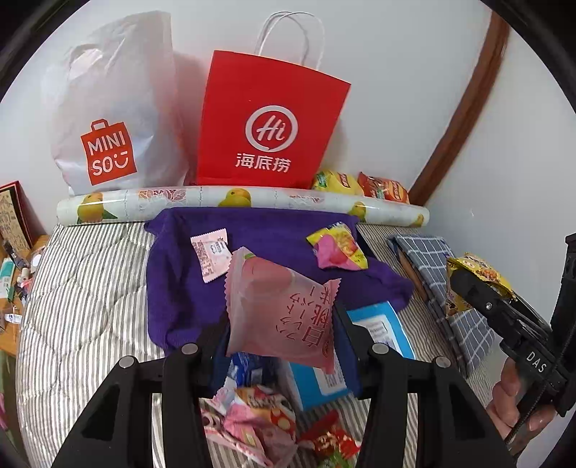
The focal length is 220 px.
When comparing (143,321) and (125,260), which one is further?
(125,260)

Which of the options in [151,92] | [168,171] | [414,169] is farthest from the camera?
[414,169]

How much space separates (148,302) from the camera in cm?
19.3

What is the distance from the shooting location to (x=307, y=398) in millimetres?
159

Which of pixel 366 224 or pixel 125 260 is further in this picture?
pixel 366 224

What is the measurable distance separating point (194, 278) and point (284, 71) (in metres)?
0.32

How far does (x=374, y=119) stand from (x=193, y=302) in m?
0.55

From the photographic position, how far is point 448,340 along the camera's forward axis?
30.4cm

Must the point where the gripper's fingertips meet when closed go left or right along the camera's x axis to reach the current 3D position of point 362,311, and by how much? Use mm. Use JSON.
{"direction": "right", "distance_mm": 91}

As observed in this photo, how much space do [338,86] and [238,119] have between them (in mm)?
171

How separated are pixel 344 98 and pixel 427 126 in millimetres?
391

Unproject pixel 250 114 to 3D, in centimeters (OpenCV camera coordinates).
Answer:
(-5.1, -20.7, 28.8)

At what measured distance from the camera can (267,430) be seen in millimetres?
129

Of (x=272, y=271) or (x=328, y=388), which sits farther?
(x=328, y=388)

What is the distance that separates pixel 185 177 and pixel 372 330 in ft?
1.26

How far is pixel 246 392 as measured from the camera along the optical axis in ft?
0.49

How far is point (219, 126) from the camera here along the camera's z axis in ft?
0.95

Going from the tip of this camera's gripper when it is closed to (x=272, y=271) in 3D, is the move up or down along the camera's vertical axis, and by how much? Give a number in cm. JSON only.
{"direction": "up", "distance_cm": 2.5}

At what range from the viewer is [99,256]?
0.798ft

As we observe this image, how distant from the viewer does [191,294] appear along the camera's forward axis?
0.828 feet

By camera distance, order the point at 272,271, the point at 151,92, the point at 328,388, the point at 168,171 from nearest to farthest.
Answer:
the point at 272,271 → the point at 328,388 → the point at 151,92 → the point at 168,171

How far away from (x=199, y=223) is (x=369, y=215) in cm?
34.4

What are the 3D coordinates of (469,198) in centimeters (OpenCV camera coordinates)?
(57.5, -16.0, 49.0)

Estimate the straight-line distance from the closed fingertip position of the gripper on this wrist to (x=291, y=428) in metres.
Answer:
0.11

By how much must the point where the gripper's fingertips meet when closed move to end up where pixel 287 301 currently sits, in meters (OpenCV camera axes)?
(0.002, -0.011, -0.030)

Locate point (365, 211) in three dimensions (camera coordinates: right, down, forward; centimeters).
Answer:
(17.3, -8.2, 44.2)

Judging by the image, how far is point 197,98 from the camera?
12.51 inches
